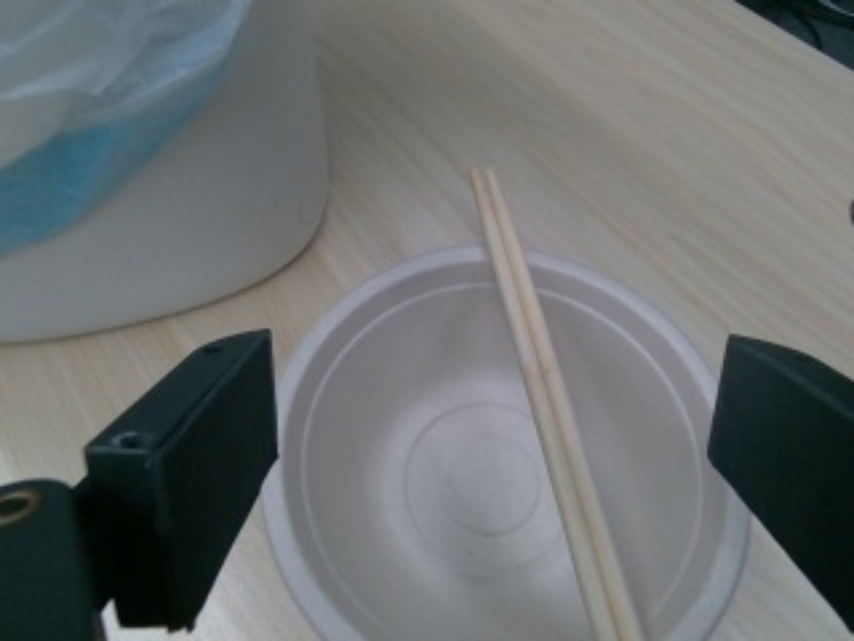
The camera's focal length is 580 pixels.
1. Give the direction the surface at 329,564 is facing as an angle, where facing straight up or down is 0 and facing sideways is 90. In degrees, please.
68
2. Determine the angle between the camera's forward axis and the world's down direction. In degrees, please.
31
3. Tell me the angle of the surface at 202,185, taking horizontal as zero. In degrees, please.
85
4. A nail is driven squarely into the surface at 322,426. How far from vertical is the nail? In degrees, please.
66
